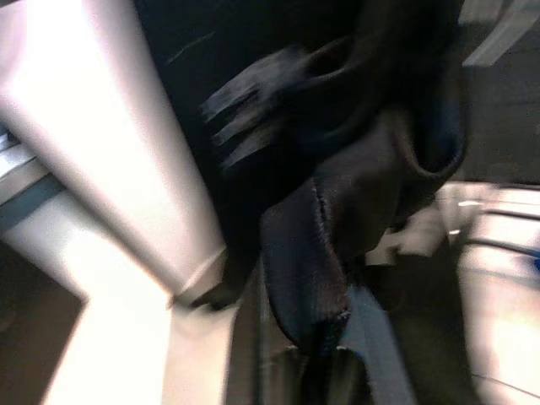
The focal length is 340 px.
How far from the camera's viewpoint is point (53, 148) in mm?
860

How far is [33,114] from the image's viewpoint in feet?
2.77

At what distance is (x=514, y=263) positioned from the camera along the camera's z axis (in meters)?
0.84

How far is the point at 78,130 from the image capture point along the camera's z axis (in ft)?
2.89

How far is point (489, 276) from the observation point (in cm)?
84.6

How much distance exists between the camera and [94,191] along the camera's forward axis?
902 millimetres

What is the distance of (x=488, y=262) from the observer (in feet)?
2.81
